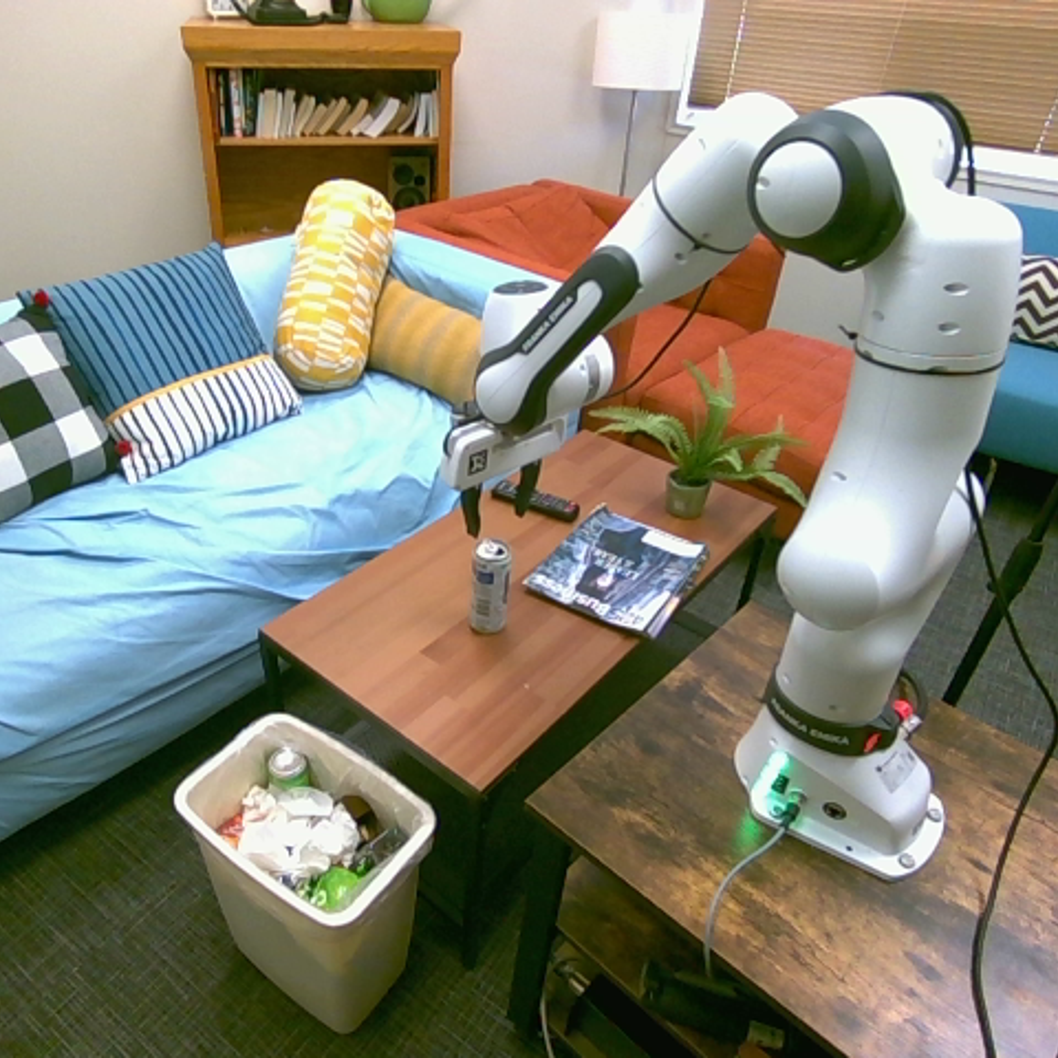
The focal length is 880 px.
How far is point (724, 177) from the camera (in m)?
0.75
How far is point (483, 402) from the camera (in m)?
0.97
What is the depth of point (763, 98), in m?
0.75
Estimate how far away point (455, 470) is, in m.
1.11
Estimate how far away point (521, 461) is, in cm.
118.5
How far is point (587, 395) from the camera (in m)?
1.01
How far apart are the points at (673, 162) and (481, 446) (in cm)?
43.1
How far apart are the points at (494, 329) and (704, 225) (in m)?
0.32
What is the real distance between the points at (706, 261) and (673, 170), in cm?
8.8
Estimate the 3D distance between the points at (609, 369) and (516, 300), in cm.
13.4
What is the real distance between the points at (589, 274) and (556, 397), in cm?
16.0
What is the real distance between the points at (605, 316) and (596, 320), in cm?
1.0
